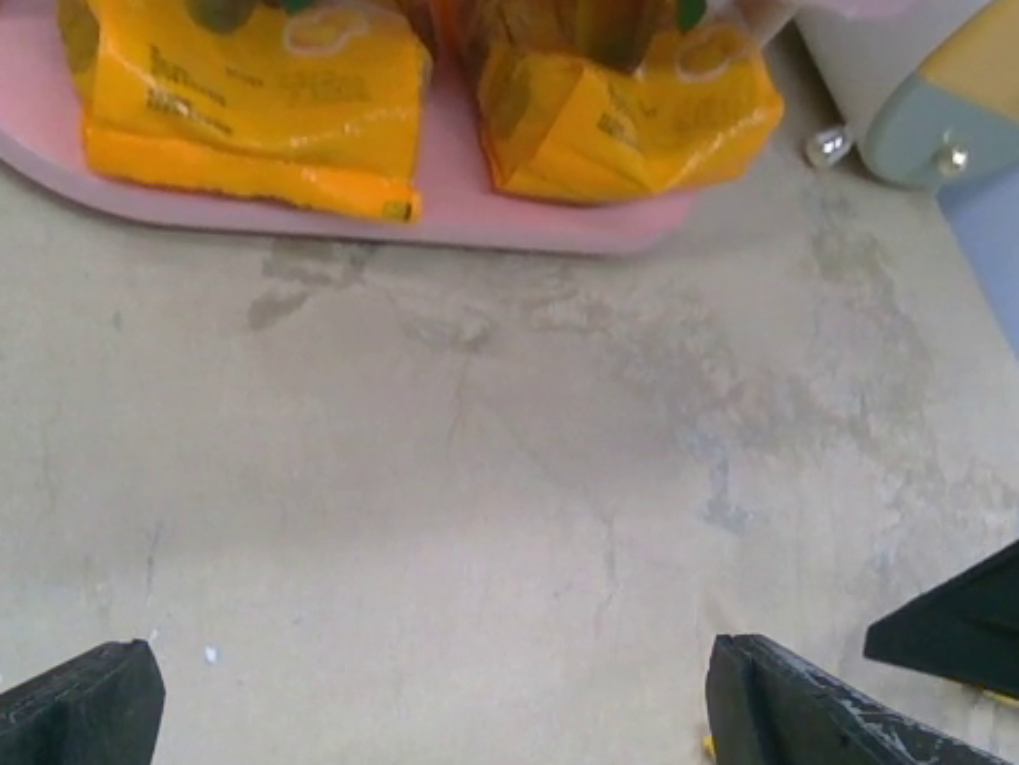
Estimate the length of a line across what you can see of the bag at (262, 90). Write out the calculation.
Physical span ~ 12.7 cm
Endpoints: (78, 90), (423, 90)
Span in pixels = 423 - 78 = 345 px
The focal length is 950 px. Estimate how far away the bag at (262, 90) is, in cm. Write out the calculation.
Depth = focal length * physical span / span in pixels = 950 * 12.7 / 345 = 35.0 cm
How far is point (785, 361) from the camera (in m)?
0.559
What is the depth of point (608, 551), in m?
0.441
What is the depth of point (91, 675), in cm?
12.4
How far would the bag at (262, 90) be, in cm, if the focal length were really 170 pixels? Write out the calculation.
Depth = focal length * physical span / span in pixels = 170 * 12.7 / 345 = 6.3 cm
